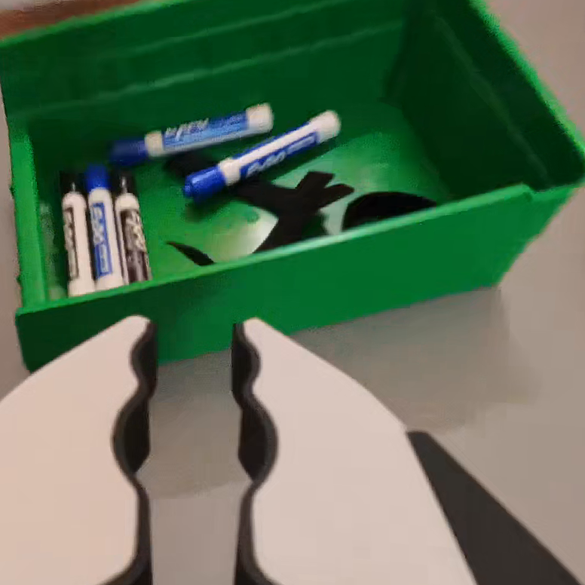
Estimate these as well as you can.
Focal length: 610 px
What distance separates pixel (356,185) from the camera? About 44.4 cm
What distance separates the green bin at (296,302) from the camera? About 33.7 cm
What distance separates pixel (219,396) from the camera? About 35.3 cm
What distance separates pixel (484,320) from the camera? About 38.7 cm
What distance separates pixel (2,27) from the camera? About 50.9 cm
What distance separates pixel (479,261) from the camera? About 35.8 cm
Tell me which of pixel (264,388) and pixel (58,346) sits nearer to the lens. Pixel (264,388)
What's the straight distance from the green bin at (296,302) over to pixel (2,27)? About 38.0 cm
